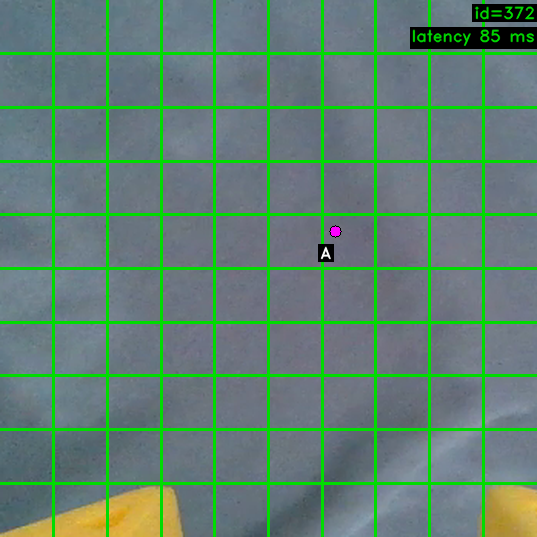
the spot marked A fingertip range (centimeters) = 15.7
